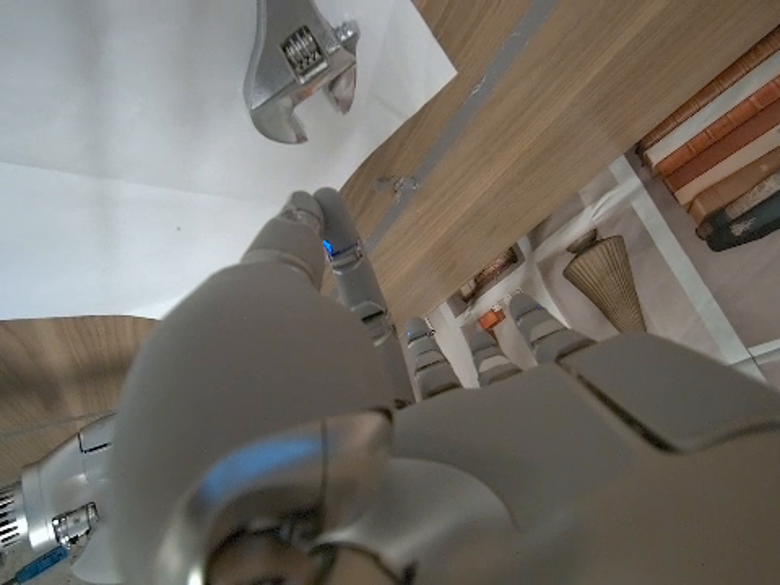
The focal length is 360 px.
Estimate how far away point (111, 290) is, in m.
0.264
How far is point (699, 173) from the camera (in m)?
0.364
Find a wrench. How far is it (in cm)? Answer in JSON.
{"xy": [294, 69], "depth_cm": 16.7}
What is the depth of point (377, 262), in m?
0.402
